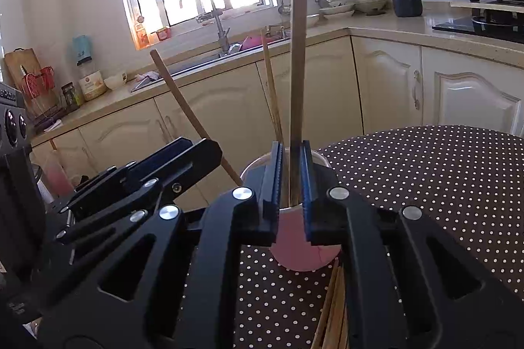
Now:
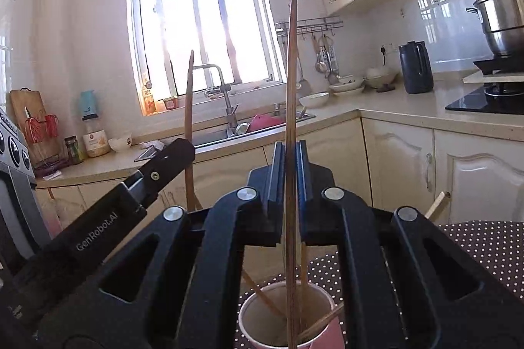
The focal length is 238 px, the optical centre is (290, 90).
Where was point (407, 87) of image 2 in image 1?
[397, 10]
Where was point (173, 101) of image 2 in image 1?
[165, 32]
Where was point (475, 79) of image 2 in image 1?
[462, 4]
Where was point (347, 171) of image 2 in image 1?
[338, 88]
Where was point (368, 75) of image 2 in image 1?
[359, 0]
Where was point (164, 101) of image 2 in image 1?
[157, 33]
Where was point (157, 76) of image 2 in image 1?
[148, 10]
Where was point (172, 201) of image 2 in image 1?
[171, 128]
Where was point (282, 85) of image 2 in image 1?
[272, 8]
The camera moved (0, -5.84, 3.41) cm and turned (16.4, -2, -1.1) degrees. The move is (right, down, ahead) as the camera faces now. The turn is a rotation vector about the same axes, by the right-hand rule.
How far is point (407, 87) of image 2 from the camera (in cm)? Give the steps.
Match in image 1: (397, 10)
Lens distortion: too large to triangulate
Depth ~ 98.2 cm
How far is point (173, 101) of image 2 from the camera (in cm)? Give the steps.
Match in image 1: (165, 32)
Lens distortion: too large to triangulate
Depth ~ 131.4 cm
